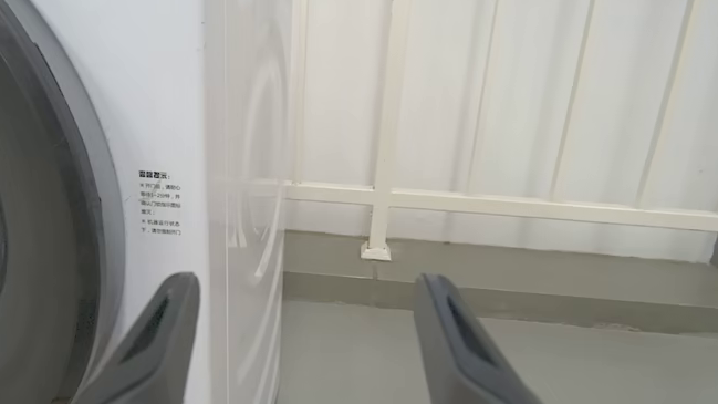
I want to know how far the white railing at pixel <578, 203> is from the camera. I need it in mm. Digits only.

1404

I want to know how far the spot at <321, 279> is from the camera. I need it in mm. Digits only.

1285

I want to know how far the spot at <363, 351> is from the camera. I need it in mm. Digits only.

1103

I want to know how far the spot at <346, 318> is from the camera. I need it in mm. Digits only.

1231

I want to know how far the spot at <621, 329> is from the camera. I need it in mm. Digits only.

1305

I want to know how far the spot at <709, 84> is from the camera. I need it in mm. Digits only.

1403

